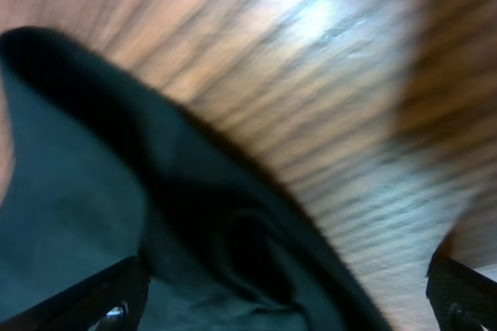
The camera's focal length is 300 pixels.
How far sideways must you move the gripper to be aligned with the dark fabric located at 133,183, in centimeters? left by 6 cm
